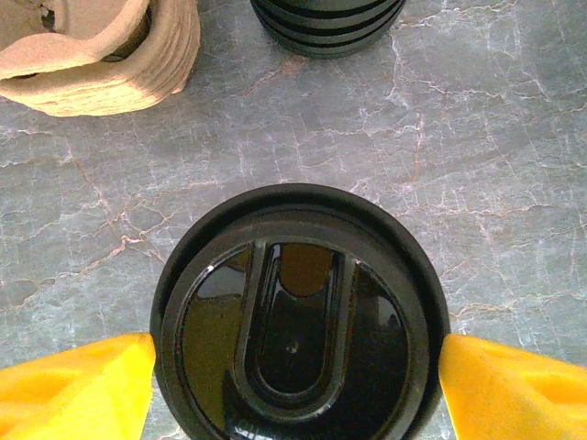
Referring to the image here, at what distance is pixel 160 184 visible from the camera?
0.224 meters

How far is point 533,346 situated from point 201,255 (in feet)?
0.659

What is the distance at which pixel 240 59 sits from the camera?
0.221m

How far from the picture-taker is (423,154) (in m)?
0.209

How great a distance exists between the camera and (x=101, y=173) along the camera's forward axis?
0.749 feet

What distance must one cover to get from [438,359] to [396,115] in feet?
0.503

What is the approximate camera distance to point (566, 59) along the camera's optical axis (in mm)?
203

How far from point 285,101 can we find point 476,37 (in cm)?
11.8

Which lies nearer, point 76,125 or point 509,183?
point 509,183

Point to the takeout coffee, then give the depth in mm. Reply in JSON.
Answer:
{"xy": [299, 312], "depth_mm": 95}

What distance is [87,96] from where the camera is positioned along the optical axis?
6.40 inches

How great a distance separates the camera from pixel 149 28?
154mm

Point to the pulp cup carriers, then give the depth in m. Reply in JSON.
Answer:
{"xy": [92, 55], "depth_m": 0.138}

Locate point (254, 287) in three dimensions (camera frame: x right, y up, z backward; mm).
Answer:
(-11, -18, -93)

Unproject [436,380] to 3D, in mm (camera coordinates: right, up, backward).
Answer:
(37, -44, -95)

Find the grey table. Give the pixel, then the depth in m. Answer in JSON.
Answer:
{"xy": [477, 137], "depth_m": 0.207}

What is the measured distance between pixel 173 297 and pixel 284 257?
0.104ft

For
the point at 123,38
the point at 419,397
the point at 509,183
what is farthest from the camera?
the point at 509,183

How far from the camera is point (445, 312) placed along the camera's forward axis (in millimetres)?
95

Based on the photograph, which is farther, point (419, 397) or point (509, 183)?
point (509, 183)
